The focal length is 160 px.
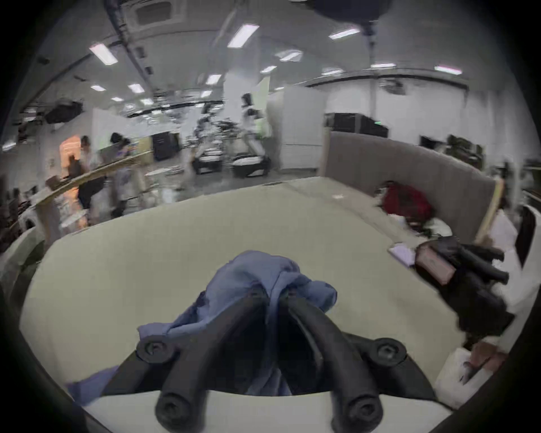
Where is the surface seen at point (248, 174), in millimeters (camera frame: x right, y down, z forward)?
(-388, -741, 2735)

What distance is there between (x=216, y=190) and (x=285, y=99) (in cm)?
206.1

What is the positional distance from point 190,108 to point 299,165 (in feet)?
21.238

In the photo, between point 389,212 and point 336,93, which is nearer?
point 389,212

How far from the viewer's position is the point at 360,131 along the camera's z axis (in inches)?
121.96

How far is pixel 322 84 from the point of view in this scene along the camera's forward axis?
5885mm

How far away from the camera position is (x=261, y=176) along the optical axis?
2880mm

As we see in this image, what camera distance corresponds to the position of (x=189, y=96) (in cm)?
554.2

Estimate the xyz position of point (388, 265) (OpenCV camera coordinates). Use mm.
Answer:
(347, 144, 380)

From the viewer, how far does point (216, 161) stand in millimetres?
3186

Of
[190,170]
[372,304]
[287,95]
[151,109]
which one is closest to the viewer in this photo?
[372,304]

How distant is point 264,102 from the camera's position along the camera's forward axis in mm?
2868

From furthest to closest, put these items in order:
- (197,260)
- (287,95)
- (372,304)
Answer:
1. (287,95)
2. (197,260)
3. (372,304)

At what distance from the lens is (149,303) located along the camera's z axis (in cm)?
26.2

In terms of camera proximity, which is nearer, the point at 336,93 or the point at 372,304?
the point at 372,304

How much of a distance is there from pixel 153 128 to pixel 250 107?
623.0 cm

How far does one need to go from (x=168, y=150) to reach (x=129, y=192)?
5465mm

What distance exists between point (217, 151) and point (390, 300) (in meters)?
4.137

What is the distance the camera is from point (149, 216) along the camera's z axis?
0.617 metres

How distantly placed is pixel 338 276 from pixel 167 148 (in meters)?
8.046

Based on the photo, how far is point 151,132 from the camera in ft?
17.362

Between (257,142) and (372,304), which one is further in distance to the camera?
(257,142)

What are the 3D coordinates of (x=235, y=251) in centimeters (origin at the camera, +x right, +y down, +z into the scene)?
(-10.0, 9.9, 44.4)
